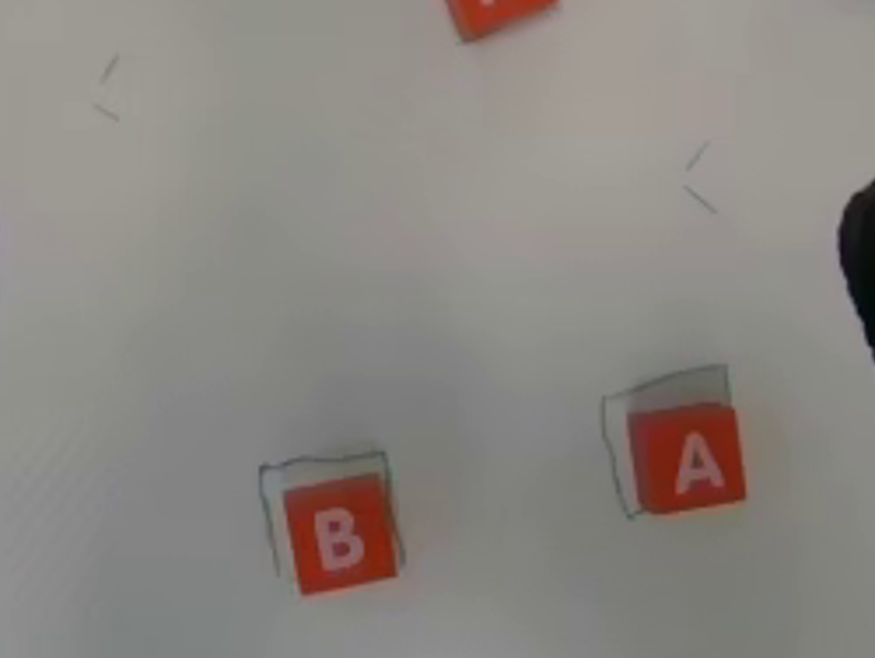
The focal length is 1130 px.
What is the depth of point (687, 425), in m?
0.343
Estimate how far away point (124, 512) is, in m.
0.345
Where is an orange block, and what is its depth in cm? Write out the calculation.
Pixel: (687, 463)
Edges: (634, 466), (741, 451)
Span in pixels = sqrt((741 - 634)**2 + (466 - 451)**2) = 108 px
Actual span ~ 3.3 cm
Depth = focal length * actual span / span in pixels = 1130 * 3.3 / 108 = 34.5 cm
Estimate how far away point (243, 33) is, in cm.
34.6
